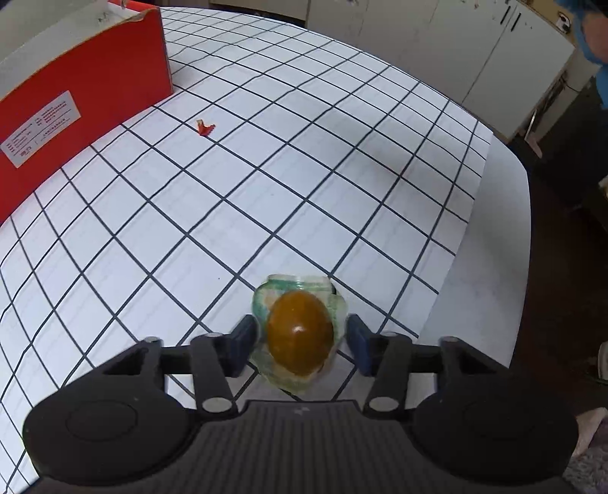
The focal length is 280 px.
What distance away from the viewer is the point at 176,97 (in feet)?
0.801

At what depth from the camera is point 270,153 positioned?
22.2 centimetres

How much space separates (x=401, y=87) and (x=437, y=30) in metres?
1.547

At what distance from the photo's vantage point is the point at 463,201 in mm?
229

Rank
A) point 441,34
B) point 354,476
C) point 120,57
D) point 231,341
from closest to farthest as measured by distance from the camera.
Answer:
point 354,476 → point 231,341 → point 120,57 → point 441,34

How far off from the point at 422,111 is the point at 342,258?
0.721 ft

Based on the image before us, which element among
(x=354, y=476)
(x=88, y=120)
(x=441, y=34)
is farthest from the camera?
(x=441, y=34)

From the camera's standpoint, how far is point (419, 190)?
0.225 metres

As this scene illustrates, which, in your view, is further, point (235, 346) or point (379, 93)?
point (379, 93)

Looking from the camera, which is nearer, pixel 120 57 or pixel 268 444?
pixel 268 444

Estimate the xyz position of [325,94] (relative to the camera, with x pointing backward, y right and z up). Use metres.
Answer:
(-0.265, 0.026, 0.167)

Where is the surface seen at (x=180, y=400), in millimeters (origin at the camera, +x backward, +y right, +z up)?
(-141, -71, -87)

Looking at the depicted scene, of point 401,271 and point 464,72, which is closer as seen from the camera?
point 401,271

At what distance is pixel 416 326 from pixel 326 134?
17.7cm

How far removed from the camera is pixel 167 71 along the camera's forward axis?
216 mm

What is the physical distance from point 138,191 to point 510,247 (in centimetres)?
33.6

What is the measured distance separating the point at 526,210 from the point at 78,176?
0.465 metres

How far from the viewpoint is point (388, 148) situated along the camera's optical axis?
241mm

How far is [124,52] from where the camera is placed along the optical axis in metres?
0.162

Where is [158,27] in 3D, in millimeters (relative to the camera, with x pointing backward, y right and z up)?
(-166, -124, 198)

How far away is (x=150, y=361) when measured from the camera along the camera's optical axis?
0.074 meters

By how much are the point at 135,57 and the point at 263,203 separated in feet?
0.605

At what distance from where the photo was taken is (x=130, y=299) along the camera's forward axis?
0.531 ft
